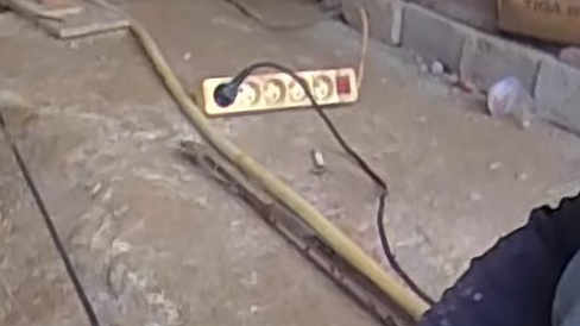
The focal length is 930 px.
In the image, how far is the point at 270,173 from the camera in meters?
1.277

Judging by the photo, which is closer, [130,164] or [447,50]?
[130,164]

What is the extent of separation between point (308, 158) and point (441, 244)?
0.283 meters

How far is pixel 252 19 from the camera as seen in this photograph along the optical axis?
6.547 feet

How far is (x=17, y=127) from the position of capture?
136.6cm

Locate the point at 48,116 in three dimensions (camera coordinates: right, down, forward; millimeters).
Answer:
(-361, -70, 1382)

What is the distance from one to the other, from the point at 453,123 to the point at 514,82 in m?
0.128

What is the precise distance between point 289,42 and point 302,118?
1.340 feet

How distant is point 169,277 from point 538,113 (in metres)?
0.794

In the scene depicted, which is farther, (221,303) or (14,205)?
(14,205)

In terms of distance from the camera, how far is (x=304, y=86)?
1498 millimetres

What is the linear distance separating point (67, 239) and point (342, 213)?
0.343 m

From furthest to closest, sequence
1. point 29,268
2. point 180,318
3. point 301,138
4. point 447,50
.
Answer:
point 447,50, point 301,138, point 29,268, point 180,318

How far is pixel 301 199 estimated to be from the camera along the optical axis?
1.194 meters

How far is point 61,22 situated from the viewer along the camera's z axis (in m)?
1.758

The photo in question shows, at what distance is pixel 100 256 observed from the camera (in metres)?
1.045

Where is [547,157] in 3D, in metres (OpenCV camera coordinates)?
(0.387, -0.008, 1.423)

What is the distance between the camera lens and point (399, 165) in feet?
4.524

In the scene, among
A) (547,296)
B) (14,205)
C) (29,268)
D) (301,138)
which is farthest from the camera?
(301,138)

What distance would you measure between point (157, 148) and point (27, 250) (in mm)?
285

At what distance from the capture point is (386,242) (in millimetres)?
1128

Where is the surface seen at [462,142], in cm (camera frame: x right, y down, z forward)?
(26.8, -3.2, 146.6)
